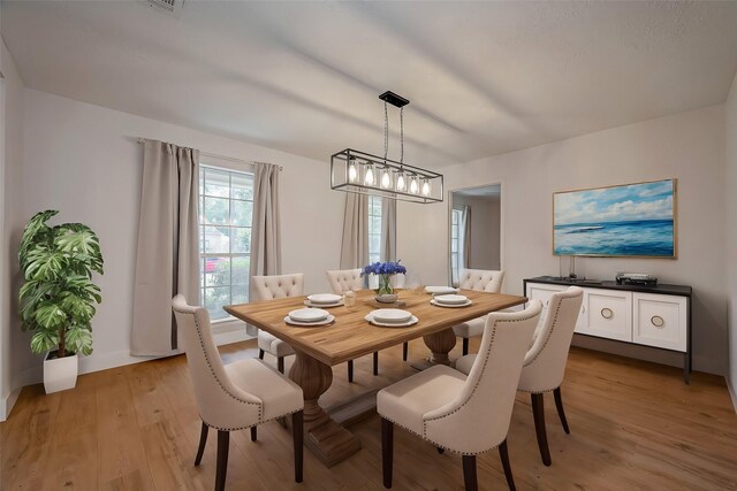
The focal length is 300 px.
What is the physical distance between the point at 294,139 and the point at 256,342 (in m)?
2.59

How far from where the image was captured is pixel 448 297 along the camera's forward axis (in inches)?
91.1

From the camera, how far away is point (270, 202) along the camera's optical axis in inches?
157

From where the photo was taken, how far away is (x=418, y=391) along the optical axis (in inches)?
59.5

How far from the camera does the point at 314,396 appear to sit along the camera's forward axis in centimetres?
193

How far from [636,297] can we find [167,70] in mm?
4487

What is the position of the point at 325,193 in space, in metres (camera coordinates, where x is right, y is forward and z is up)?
(-0.67, 4.70, 0.81)

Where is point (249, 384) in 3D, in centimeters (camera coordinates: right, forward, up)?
(-63, 160, -74)

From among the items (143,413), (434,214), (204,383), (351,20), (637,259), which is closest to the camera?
(204,383)

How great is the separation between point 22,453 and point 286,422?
4.81 ft

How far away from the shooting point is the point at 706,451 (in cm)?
176

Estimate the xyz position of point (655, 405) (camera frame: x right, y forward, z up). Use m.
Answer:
(2.17, 2.28, -1.21)

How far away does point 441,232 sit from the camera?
494 cm

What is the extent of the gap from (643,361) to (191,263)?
496 cm

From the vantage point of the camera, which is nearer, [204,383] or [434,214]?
[204,383]

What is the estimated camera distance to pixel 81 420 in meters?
2.09

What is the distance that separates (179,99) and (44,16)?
1.00 m

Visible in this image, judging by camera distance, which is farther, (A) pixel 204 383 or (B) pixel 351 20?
(B) pixel 351 20

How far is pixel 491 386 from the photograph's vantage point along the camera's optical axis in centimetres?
121

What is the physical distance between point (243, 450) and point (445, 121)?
3218mm

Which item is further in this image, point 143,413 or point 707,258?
point 707,258

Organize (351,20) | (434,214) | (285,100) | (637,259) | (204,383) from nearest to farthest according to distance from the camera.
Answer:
(204,383) < (351,20) < (285,100) < (637,259) < (434,214)

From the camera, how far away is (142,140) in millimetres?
3088
